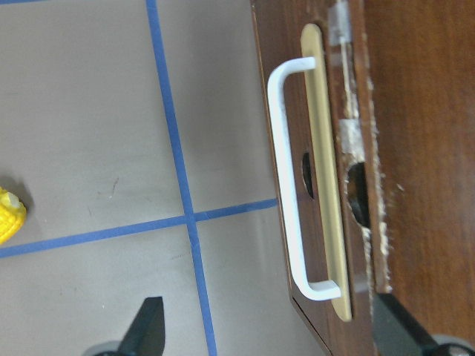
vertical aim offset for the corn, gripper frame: Up by 1.2 centimeters
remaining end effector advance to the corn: 15.5 centimeters
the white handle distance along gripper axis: 8.0 centimeters
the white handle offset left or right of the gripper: Right by 4.3 centimeters
